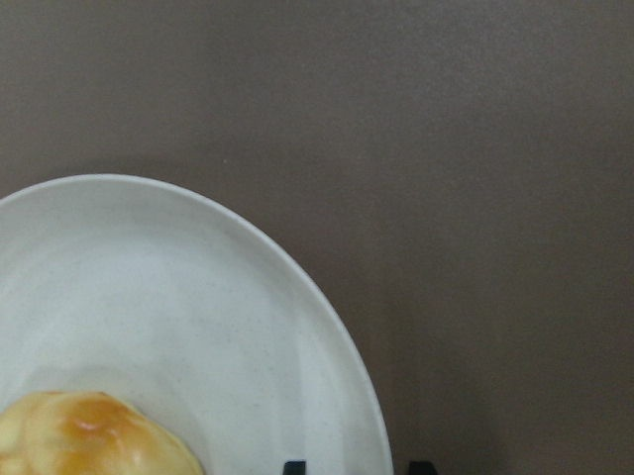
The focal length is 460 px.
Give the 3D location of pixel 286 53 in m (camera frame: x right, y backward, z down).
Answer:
(-0.011, -0.167, -0.067)

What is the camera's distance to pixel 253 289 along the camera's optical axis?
0.528 feet

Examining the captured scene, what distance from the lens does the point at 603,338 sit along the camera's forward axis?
0.146 metres

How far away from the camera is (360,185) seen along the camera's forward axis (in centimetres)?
16.2

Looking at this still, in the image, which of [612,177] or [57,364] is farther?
[57,364]

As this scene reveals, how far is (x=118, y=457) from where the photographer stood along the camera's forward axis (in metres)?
0.151

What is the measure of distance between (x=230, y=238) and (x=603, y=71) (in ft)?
0.438

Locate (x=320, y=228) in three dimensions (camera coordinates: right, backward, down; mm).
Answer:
(1, -165, -3)

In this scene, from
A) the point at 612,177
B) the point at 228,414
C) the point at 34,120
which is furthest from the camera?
the point at 34,120

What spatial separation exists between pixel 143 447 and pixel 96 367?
0.041 meters

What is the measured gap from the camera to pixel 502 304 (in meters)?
0.152

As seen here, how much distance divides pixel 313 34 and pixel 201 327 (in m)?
0.114

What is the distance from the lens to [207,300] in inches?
6.52

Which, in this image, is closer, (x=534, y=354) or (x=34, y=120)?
(x=534, y=354)

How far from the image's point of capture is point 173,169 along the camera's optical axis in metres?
0.177

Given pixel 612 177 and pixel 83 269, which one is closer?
pixel 612 177

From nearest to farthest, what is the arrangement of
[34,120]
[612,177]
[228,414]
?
[612,177], [228,414], [34,120]

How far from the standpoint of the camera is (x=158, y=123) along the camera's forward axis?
179 mm

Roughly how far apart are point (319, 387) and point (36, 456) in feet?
0.321

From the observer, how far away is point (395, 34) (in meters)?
0.159

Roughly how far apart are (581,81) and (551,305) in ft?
0.239

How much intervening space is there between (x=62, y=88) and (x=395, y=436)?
0.617 ft

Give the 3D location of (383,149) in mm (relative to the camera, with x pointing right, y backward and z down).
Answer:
(23, -160, -30)
